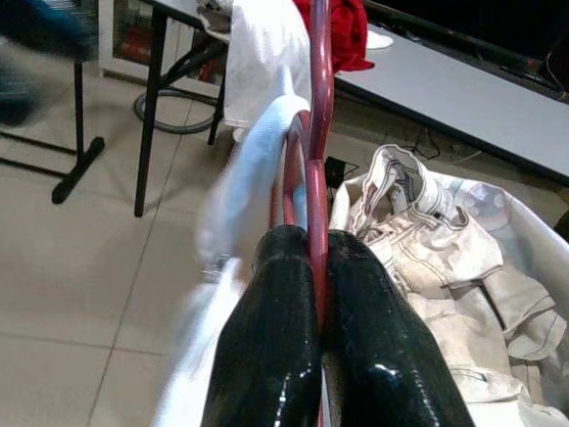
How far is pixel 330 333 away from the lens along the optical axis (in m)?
0.069

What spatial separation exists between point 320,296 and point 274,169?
0.088 meters

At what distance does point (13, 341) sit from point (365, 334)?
1138 millimetres

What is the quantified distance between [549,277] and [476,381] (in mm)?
237

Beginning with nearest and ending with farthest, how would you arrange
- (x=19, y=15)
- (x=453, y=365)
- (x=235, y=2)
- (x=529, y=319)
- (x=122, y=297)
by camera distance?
(x=19, y=15), (x=453, y=365), (x=529, y=319), (x=235, y=2), (x=122, y=297)

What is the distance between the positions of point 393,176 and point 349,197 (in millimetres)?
93

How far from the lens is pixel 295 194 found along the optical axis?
142 millimetres

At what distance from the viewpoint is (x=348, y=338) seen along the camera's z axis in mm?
62

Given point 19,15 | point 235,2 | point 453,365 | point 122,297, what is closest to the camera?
point 19,15

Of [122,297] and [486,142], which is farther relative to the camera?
[122,297]

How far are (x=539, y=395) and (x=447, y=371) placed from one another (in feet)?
1.672

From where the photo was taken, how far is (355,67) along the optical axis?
3.161ft

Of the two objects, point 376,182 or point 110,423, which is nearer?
point 376,182

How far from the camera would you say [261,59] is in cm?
83.8

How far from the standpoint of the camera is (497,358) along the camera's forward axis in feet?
1.478

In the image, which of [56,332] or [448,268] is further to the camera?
[56,332]

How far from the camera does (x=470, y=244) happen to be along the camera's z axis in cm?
54.2

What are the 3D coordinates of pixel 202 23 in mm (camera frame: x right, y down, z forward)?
(-199, -457, 939)

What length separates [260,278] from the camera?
0.229 ft

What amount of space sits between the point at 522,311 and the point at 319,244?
1.722 feet

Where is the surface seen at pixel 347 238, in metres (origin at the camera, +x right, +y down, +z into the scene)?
(0.013, 0.005, 0.083)

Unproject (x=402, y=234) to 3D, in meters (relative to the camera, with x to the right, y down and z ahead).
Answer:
(0.166, 0.030, 0.558)

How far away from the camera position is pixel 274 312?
2.45 inches
